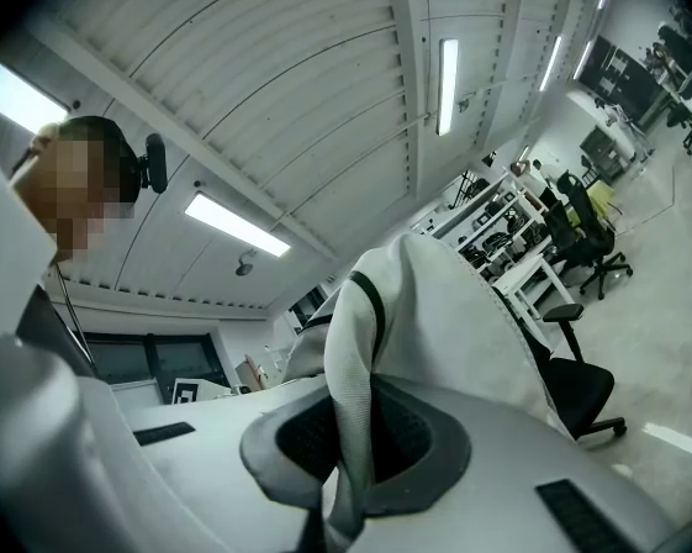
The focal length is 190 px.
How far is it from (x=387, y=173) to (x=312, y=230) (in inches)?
57.76

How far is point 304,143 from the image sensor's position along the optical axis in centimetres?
162.5

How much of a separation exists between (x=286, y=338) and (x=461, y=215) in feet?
13.913

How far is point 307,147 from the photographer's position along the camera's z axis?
1678 millimetres

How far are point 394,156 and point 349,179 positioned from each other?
77.8 cm

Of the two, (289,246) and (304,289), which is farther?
(304,289)

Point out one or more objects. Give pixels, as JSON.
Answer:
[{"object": "bag", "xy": [447, 330]}]

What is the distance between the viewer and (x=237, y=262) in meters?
2.386

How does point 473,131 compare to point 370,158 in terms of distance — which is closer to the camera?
point 370,158

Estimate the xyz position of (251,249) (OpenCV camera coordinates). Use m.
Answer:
(-1.272, -0.356, 2.374)

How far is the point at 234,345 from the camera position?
106.26 inches

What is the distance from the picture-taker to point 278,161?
1.635 metres

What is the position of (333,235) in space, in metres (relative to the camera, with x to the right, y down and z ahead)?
(-0.221, -0.729, 3.255)

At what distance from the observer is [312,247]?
3.152 meters

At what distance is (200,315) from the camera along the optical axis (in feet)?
8.044

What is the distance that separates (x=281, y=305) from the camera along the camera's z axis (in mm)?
3807

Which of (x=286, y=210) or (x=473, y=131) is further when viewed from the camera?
(x=473, y=131)

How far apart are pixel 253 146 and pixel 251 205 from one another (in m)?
0.636
